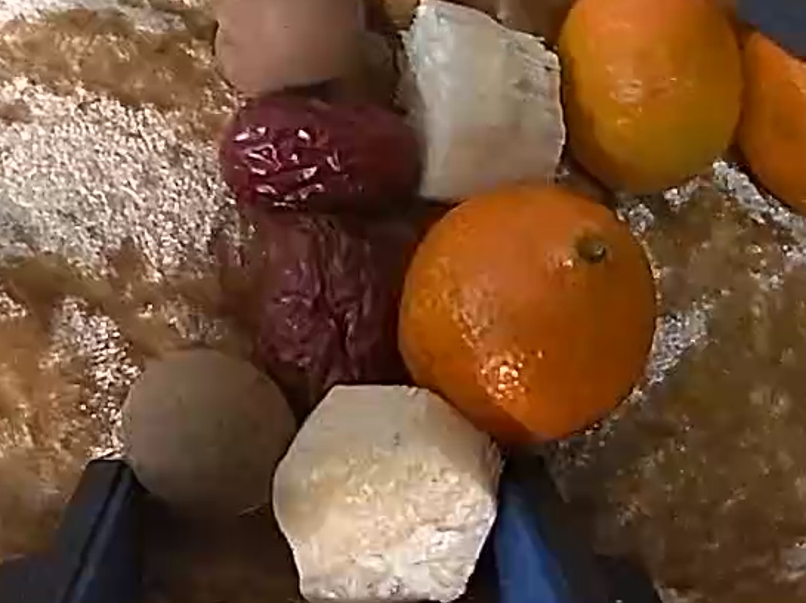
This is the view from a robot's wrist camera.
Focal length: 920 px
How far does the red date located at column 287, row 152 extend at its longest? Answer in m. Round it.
0.03 meters.
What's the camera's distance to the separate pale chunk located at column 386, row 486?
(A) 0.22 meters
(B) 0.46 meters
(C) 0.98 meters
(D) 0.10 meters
D
